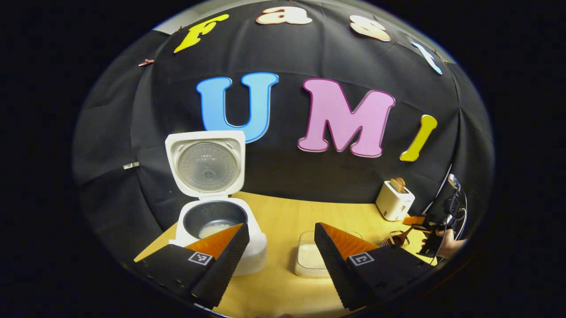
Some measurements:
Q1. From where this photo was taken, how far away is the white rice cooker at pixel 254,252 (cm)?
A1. 23.6

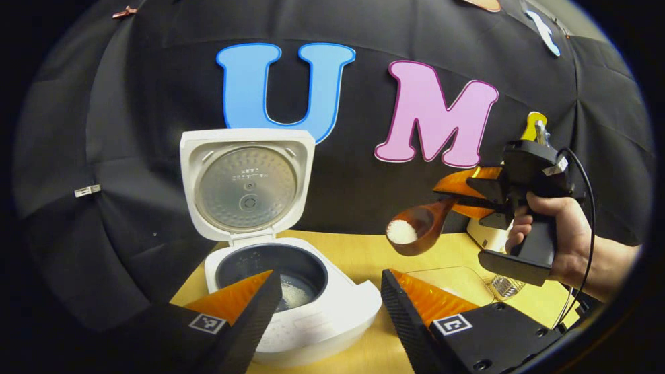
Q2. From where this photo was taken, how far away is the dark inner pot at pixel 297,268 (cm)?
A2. 45.2

